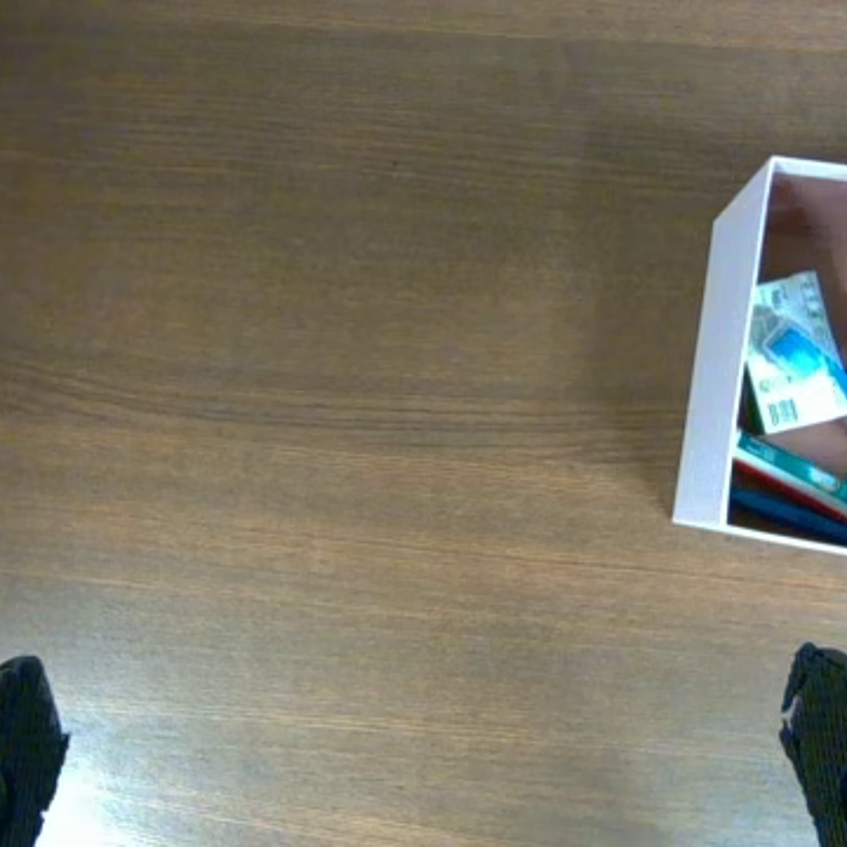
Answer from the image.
[request] Still short of the toothbrush after the jaws advance 70cm straight ahead? (yes/no)
[reply] No.
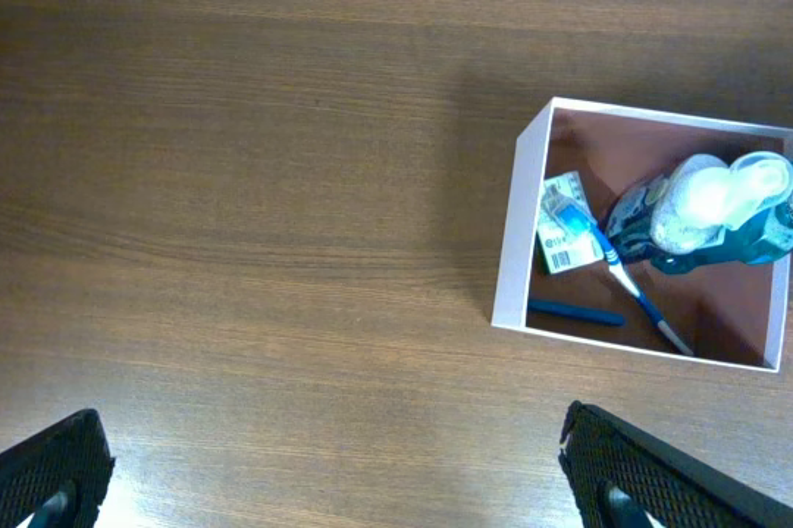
[request] Still short of the toothbrush at (573, 219) after the jaws advance 17cm straight ahead? (yes/no)
[reply] Yes.
